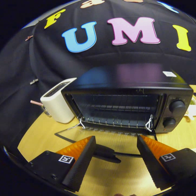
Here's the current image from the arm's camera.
Prompt: Is point x=129, y=160 more distant from the camera than 100 mm?
Response: Yes

Prompt: farther from camera: the white slot toaster at x=58, y=105 or the black toaster oven at x=128, y=89? Tell me briefly.
Response: The white slot toaster is further away.

Prompt: What's the depth of point x=125, y=167 in this frame? Tell me briefly.
Response: I'd estimate 164 mm.

Prompt: Okay, point x=138, y=110 versus point x=78, y=60: which one's closer to the camera? Tell me briefly.
Response: Looks like point x=138, y=110.

Prompt: Which of point x=139, y=85 and point x=93, y=57 is at the greater distance from the camera? Tell me briefly.
Response: Point x=93, y=57, by depth.

